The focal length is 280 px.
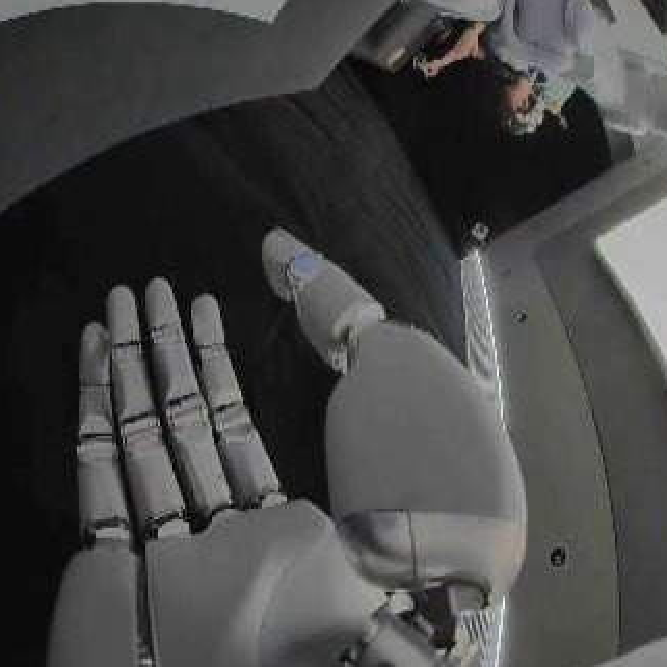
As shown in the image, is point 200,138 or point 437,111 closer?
point 200,138

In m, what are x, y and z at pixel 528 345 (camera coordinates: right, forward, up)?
(1.218, 1.548, -0.055)

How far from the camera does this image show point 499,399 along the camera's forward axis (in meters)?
1.53

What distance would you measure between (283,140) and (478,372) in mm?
1588

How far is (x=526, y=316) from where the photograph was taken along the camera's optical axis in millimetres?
1662

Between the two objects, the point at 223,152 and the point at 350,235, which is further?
the point at 350,235

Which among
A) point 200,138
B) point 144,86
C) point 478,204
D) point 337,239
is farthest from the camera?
point 478,204

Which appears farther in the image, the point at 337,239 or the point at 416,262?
the point at 416,262

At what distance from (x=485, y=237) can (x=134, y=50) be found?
268.3 cm

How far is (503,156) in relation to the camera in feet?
6.14

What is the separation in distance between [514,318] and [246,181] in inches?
70.66

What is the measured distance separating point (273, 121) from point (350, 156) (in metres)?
0.47

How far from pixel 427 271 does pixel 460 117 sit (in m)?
1.11

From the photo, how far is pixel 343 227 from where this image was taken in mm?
1052

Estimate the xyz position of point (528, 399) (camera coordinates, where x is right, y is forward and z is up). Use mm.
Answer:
(1101, 1378, -284)

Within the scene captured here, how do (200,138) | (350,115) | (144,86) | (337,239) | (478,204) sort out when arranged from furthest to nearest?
(478,204)
(350,115)
(337,239)
(200,138)
(144,86)

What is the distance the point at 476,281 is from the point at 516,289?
1.332 ft

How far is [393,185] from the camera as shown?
164.1 cm

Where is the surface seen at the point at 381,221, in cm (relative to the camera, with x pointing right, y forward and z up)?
(23.7, 132.7, 43.1)

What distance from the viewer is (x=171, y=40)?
17.2 cm

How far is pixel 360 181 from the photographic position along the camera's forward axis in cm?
128.7

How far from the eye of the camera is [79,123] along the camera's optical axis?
0.15 m

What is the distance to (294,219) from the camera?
0.85m
